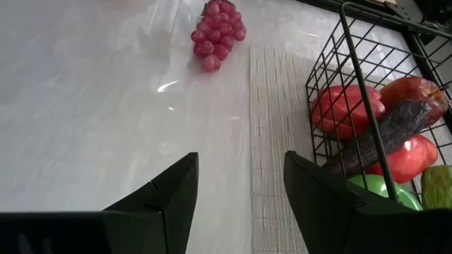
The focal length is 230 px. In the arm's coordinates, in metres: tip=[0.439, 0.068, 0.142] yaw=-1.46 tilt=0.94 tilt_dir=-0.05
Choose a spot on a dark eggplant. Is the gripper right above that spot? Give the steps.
Dark eggplant: at (402, 122)
Where the gripper would land: (204, 221)
Error right in the image ≈ 0.192 m
Error up in the image ≈ 0.088 m
Image right, in the arm's axes = (cos(yaw), sin(yaw)) = (cos(-1.46), sin(-1.46)) = (0.111, -0.994)
Image up, in the arm's axes = (-sin(yaw), cos(yaw)) = (0.994, 0.111)
Move = error right * image right + error up * image up = 0.192 * (0.111, -0.994) + 0.088 * (0.994, 0.111) = (0.109, -0.181) m
New position = tip + move = (0.439, 0.068) + (0.109, -0.181) = (0.548, -0.113) m
Distance to move = sqrt(0.109^2 + (-0.181)^2) = 0.211 m
Lined up (within 0.02 m)? 0.211 >= 0.02, so no
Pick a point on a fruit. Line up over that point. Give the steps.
Fruit: at (412, 87)
Where the gripper would land: (204, 221)
Error right in the image ≈ 0.247 m
Error up in the image ≈ 0.154 m
Image right, in the arm's axes = (cos(yaw), sin(yaw)) = (cos(-1.46), sin(-1.46)) = (0.111, -0.994)
Image up, in the arm's axes = (-sin(yaw), cos(yaw)) = (0.994, 0.111)
Move = error right * image right + error up * image up = 0.247 * (0.111, -0.994) + 0.154 * (0.994, 0.111) = (0.180, -0.228) m
New position = tip + move = (0.439, 0.068) + (0.180, -0.228) = (0.619, -0.160) m
Distance to move = sqrt(0.180^2 + (-0.228)^2) = 0.290 m
Lined up before the move (within 0.02 m)? 0.290 >= 0.02, so no
